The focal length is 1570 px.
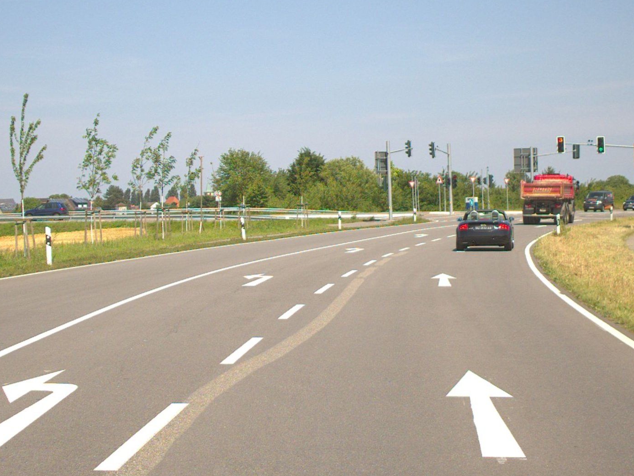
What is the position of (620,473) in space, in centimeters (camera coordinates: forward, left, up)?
(878, -169, -130)

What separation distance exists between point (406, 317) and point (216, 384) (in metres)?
7.52

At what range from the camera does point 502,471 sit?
347 inches

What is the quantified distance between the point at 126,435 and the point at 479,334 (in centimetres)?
839

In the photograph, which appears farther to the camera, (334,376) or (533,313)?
(533,313)

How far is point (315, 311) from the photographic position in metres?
21.5

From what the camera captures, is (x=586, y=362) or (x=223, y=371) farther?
(x=586, y=362)

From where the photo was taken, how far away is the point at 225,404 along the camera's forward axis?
37.8ft

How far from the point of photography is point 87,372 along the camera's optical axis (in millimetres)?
13762

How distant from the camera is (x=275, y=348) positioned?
1583cm

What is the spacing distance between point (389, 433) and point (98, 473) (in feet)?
7.56

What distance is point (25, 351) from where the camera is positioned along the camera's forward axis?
15.7 meters

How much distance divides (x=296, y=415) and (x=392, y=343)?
19.1 feet

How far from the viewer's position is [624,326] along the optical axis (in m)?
19.1

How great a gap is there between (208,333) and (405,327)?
8.38 ft

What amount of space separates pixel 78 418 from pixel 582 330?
8964 mm

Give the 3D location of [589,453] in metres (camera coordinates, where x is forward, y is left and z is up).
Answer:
(9.41, -1.63, -1.28)

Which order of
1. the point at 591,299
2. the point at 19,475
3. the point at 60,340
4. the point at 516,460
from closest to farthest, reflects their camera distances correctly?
1. the point at 19,475
2. the point at 516,460
3. the point at 60,340
4. the point at 591,299

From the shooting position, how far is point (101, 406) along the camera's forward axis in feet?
37.7

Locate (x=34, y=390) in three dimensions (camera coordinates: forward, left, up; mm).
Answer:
(12446, 2254, -1205)

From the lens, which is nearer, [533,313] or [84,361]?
[84,361]

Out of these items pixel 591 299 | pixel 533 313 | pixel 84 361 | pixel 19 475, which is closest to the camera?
pixel 19 475

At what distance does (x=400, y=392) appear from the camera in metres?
12.4
